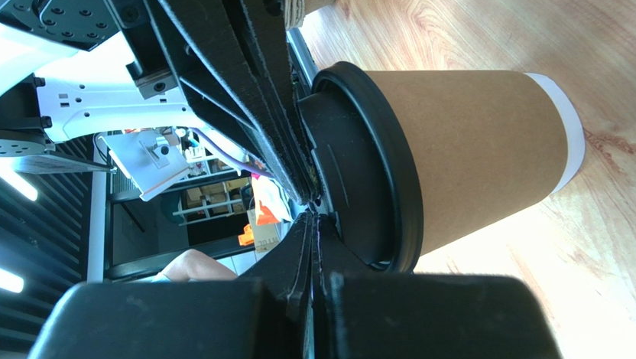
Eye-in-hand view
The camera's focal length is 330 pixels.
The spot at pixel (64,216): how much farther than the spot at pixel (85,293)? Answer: The spot at pixel (64,216) sits 142.9 inches further back.
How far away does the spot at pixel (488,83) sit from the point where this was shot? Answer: It's 5.4 inches away.
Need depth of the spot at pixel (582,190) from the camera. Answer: Depth: 5.5 inches.
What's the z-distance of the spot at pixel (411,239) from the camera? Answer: 4.6 inches, roughly.
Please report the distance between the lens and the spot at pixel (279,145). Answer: 5.3 inches, roughly.
